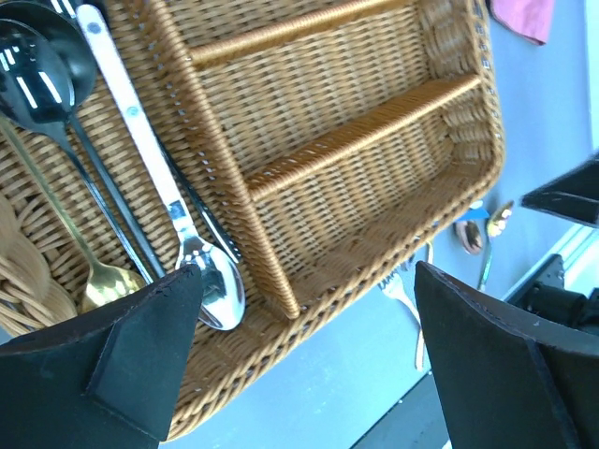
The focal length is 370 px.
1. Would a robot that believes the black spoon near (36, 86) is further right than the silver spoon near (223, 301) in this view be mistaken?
yes
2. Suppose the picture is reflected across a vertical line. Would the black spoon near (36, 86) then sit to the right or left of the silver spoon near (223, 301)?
right
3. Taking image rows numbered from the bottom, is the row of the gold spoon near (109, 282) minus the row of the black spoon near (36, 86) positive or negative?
negative
